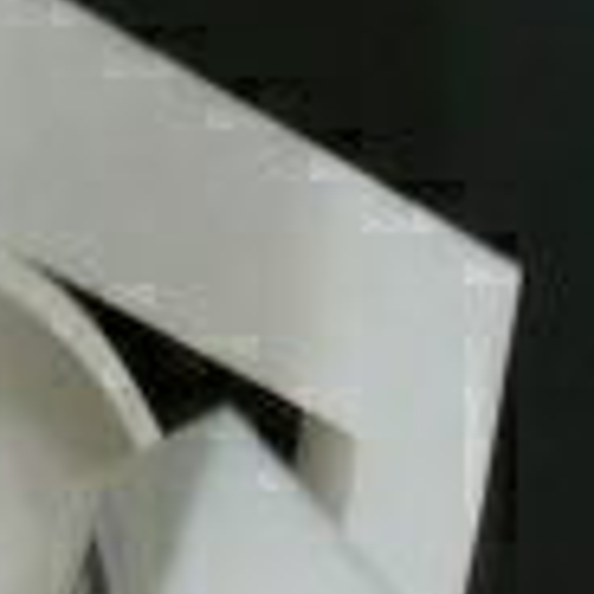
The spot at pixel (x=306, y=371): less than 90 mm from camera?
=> Nope
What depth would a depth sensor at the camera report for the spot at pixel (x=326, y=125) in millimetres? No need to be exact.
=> 172
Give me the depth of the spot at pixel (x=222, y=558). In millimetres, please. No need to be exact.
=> 77
